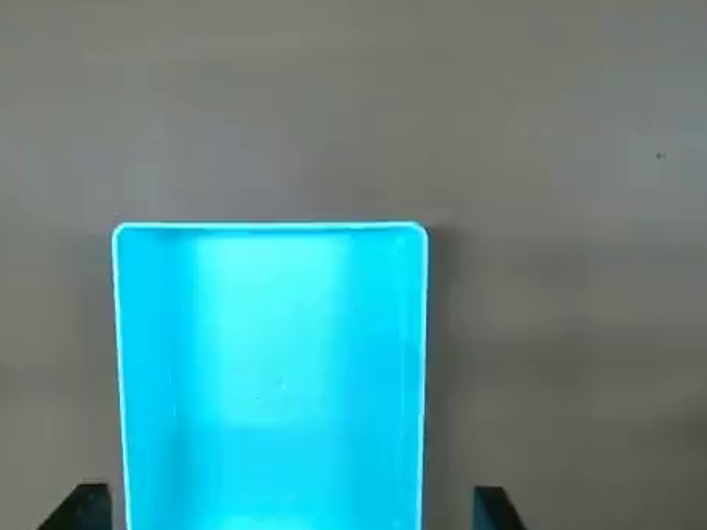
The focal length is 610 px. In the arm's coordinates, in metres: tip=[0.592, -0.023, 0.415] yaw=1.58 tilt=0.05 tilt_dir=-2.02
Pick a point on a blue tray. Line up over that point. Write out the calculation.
Blue tray: pixel (273, 336)
Spot straight below the gripper: (346, 304)
Error right in the picture ≈ -0.068 m
Error up in the picture ≈ -0.030 m
Picture right, in the arm's axes = (cos(yaw), sin(yaw)) = (cos(1.58), sin(1.58)) = (-0.009, 1.000)
Picture up, in the arm's axes = (-sin(yaw), cos(yaw)) = (-1.000, -0.009)
Move = error right * picture right + error up * picture up = -0.068 * (-0.009, 1.000) + (-0.030) * (-1.000, -0.009) = (0.031, -0.068) m
New position = tip + move = (0.592, -0.023) + (0.031, -0.068) = (0.623, -0.091) m
Length of the move = sqrt(0.031^2 + (-0.068)^2) = 0.075 m
Lined up before moving (within 0.02 m)? 0.075 >= 0.02, so no
